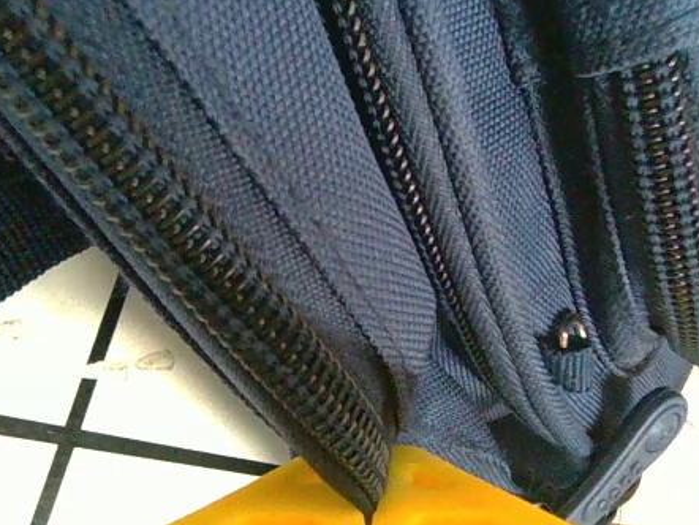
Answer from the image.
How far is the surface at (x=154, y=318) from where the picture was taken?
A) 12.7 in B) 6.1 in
B

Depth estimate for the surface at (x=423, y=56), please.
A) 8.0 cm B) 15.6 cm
A

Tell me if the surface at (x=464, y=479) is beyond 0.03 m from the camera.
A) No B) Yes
B

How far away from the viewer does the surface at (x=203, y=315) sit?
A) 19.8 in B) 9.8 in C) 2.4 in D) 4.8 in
C

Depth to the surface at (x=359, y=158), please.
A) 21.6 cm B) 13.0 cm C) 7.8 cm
C

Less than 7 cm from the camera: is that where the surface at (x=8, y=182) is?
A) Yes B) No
B

